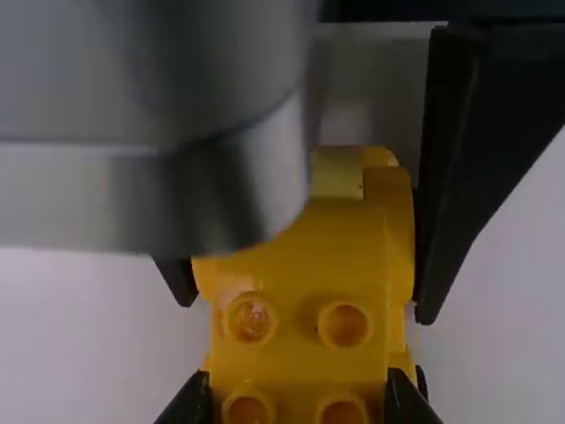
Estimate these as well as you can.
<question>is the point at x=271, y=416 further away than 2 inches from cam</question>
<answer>Yes.</answer>
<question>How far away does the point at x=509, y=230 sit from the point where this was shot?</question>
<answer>Approximately 5 inches.</answer>
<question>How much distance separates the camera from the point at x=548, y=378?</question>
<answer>Approximately 5 inches.</answer>
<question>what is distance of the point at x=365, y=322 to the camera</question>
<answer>Approximately 3 inches.</answer>
